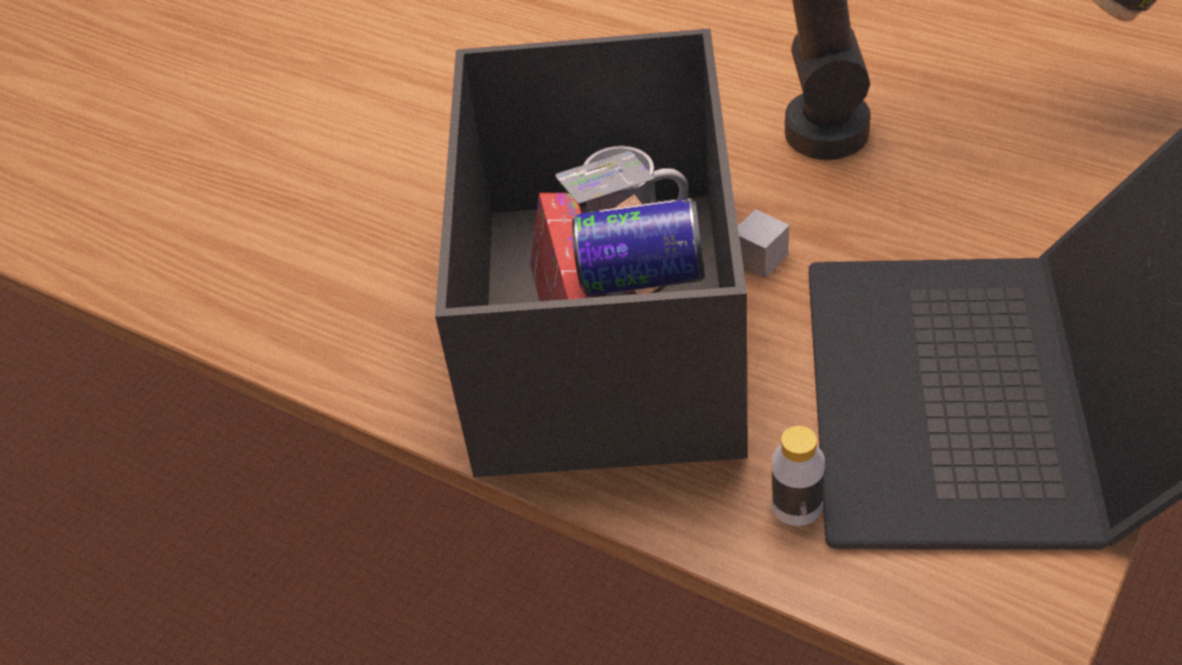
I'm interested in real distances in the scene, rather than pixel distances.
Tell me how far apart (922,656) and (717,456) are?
0.266 metres

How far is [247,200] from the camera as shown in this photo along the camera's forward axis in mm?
1640

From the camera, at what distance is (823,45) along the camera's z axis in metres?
1.507

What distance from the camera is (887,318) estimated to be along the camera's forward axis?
141.0 cm

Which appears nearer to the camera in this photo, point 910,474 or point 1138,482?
point 1138,482

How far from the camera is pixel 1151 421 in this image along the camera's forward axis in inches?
47.63

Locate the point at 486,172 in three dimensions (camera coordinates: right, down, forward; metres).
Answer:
(-0.115, -0.176, 1.541)

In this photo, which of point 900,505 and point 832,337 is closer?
point 900,505

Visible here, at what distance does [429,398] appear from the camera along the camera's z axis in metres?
1.404

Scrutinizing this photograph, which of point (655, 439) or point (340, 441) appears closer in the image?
point (655, 439)

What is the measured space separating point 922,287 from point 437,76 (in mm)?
693

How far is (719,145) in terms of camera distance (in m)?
1.292

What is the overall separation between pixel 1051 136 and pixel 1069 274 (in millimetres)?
268

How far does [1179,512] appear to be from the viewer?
232.0 cm

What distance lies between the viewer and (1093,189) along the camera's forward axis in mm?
1530

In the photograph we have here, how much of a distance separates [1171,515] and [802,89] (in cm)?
120.9

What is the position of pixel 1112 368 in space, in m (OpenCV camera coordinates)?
(0.476, 0.033, 1.282)
